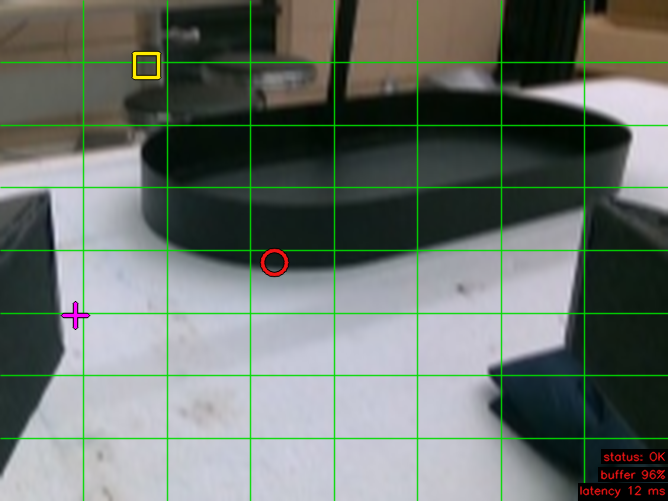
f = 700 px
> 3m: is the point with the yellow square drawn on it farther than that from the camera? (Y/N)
N
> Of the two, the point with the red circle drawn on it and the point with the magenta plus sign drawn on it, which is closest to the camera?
The point with the magenta plus sign drawn on it
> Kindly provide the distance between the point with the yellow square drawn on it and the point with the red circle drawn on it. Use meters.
Approximately 1.834m
